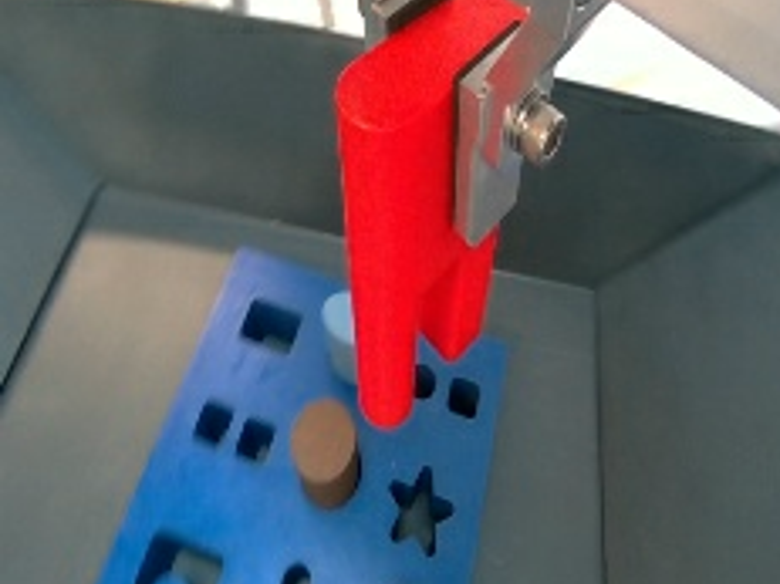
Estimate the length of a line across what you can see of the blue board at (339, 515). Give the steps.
Actual span ≈ 22.7 cm
Edges: (156, 446), (471, 566)
Span in pixels = √((471 - 156)² + (566 - 446)²) = 337 px
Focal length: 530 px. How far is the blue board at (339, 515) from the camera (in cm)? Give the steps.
Distance = focal length · actual span / span in pixels = 530 · 22.7 / 337 = 35.7 cm
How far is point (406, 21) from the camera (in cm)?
13.5
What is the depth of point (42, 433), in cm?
41.3
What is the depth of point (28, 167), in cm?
46.7
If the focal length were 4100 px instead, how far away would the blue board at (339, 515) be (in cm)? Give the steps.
Distance = focal length · actual span / span in pixels = 4100 · 22.7 / 337 = 276.2 cm
